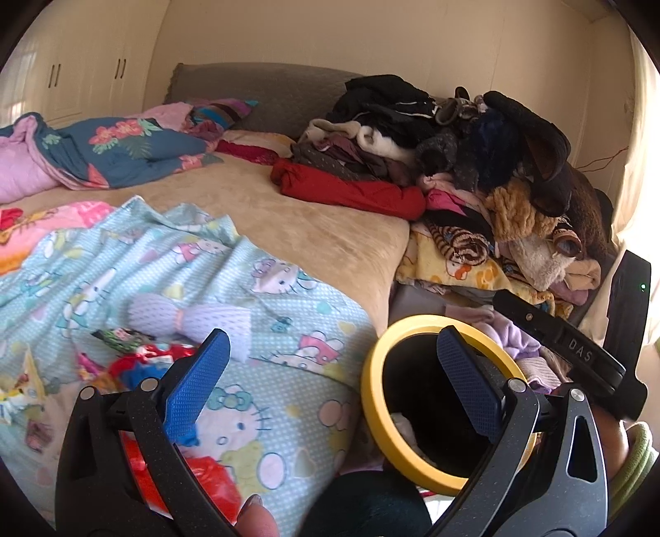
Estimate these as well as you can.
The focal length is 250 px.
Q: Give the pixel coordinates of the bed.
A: (313, 231)
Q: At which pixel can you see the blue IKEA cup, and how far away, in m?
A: The camera can't see the blue IKEA cup from here.
